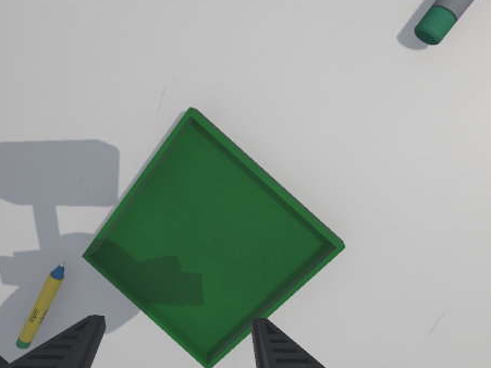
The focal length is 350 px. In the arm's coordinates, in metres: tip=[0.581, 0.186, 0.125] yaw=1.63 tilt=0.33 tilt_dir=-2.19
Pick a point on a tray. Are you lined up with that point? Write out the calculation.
Tray: pixel (209, 242)
Going straight down, the gripper lands at: (234, 242)
Error right in the image ≈ -0.016 m
Error up in the image ≈ -0.002 m
Image right, in the arm's axes = (cos(yaw), sin(yaw)) = (cos(1.63), sin(1.63)) = (-0.059, 0.998)
Image up, in the arm's axes = (-sin(yaw), cos(yaw)) = (-0.998, -0.059)
Move = error right × image right + error up × image up = -0.016 × (-0.059, 0.998) + (-0.002) × (-0.998, -0.059) = (0.003, -0.016) m
Target = tip + move = (0.581, 0.186) + (0.003, -0.016) = (0.584, 0.170) m
Distance to move = √(0.003² + (-0.016)²) = 0.016 m
Lined up (within 0.02 m)? 0.016 < 0.02, so yes
